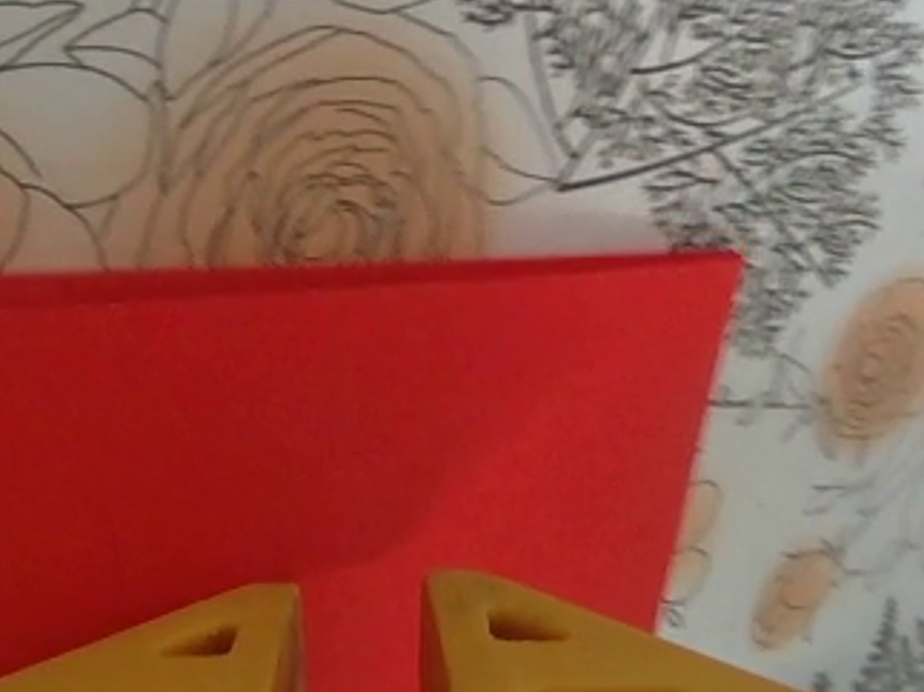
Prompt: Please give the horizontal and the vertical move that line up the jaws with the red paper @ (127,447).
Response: 2 cm left; 2 cm up

